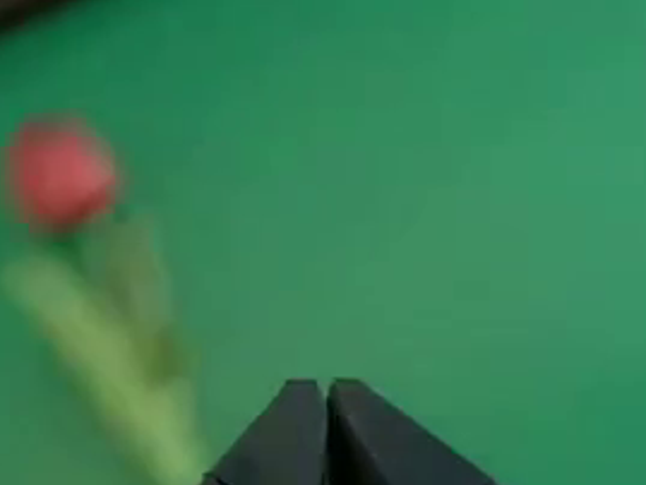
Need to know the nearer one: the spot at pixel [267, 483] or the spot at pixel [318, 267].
spot at pixel [267, 483]
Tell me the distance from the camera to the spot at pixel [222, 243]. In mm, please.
316
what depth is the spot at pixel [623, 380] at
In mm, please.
322
